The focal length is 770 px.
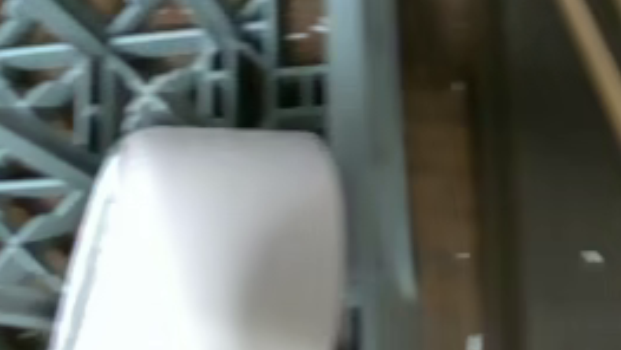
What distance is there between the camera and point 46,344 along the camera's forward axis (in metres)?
0.281

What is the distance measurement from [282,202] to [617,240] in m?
0.149

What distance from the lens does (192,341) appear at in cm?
15.5

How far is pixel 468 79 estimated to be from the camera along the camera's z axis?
0.286 meters

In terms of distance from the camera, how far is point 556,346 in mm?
258

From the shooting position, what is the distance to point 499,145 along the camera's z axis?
0.912 ft

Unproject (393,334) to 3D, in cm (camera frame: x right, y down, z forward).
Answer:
(2.4, 4.6, 22.1)

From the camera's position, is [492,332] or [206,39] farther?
[206,39]

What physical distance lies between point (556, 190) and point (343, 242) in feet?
0.433

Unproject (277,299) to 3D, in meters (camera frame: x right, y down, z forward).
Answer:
(-0.007, 0.026, 0.158)

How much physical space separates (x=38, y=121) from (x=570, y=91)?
0.197m

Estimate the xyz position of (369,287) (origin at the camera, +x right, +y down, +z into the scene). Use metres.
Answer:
(0.014, 0.027, 0.184)

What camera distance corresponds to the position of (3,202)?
29.1 centimetres

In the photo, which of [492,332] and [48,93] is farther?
[48,93]

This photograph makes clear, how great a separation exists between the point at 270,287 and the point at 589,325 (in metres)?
0.146

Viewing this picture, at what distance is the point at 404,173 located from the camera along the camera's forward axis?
0.898ft

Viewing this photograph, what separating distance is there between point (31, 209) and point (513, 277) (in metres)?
0.180

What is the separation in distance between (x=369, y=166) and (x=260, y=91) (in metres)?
0.112

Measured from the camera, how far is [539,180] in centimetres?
27.3

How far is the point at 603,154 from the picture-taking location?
27.1cm
